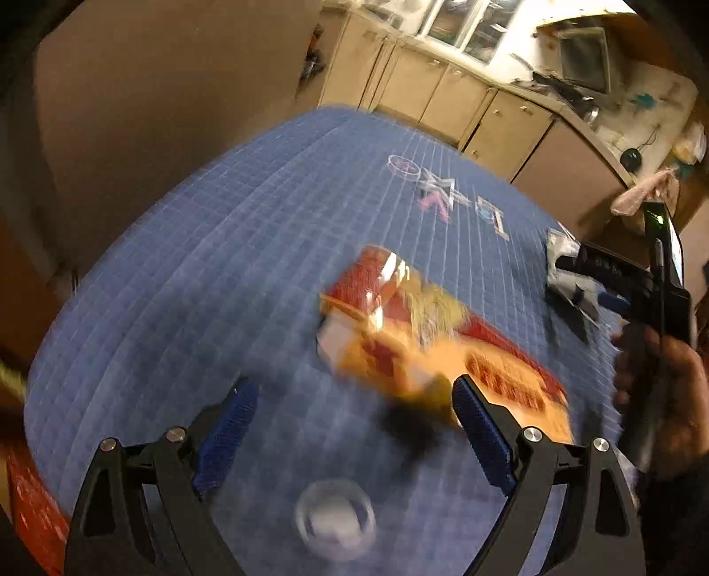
Question: Along the viewing direction, how far away is the tablecloth at pixel 222,274?
Answer: About 14.3 centimeters from the camera.

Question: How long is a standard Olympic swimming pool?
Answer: 50 metres

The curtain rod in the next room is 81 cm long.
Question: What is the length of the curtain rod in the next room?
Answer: The curtain rod is 81 cm long.

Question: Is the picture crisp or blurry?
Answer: The picture is blurry, with soft, smeared details.

Question: Need depth of the point at 421,390 from the camera.
Answer: Approximately 12.5 centimeters.

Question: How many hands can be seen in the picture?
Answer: One hand can be seen.

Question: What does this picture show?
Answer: A black two-fingered gripper reaches over a table with a blue checked covering, where a shiny red and orange packet lies, with a hand holding a black device on the right and cupboards behind.

